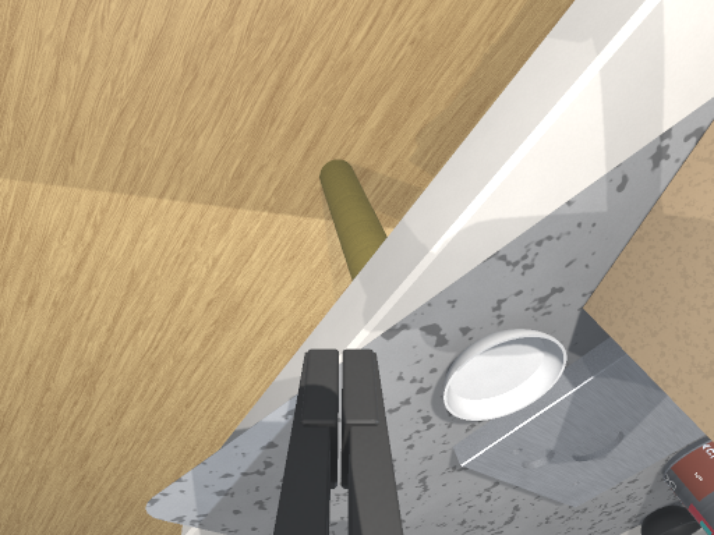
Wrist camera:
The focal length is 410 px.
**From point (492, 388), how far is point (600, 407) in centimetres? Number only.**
6

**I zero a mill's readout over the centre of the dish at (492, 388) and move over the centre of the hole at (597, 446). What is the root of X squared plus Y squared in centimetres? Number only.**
10

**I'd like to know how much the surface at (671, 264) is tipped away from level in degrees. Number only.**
90

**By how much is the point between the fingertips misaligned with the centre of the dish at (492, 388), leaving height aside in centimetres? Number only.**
9

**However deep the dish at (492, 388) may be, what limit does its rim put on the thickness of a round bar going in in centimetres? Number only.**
5

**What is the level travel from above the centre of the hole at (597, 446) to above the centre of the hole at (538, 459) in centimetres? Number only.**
4

